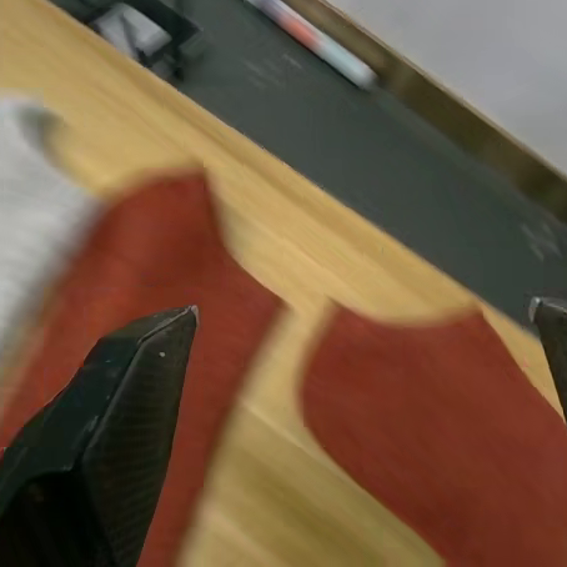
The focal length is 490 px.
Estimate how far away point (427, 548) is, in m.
0.171
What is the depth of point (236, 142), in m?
0.224
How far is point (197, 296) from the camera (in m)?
0.192
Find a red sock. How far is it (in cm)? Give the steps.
Position in the image: (455, 430)
Opposite edges: (390, 509), (540, 394)
Apparent span = √((540 - 390)² + (509 - 394)²) = 189 px
Actual span ≈ 7.2 cm
Distance from the camera = focal length · actual span / apparent span = 490 · 7.2 / 189 = 18.7 cm
